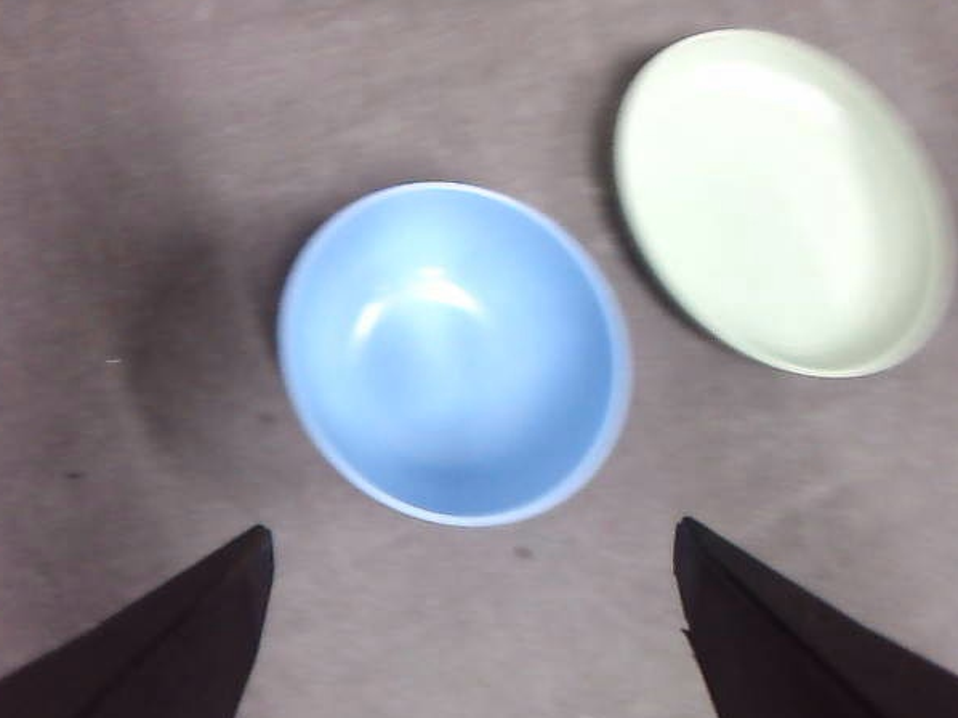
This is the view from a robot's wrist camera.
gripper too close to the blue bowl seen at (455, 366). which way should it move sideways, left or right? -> right
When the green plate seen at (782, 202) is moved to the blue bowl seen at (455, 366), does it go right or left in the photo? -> left
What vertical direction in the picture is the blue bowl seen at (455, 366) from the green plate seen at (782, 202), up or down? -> down
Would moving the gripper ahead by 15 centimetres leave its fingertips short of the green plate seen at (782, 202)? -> yes
